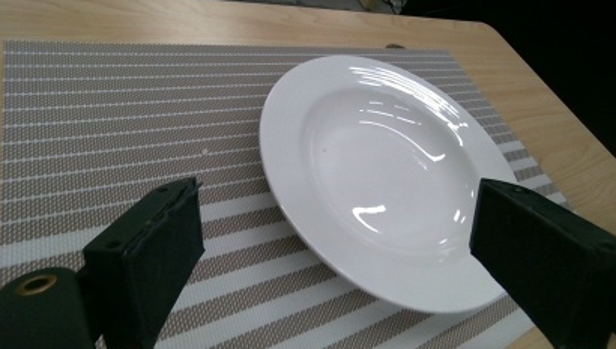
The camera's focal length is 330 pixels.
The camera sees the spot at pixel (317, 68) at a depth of 10 inches.
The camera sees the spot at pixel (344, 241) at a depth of 7 inches.
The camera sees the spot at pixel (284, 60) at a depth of 12 inches.
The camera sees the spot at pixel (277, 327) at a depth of 7 inches.
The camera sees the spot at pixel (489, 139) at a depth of 11 inches.
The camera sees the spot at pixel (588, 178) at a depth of 15 inches.
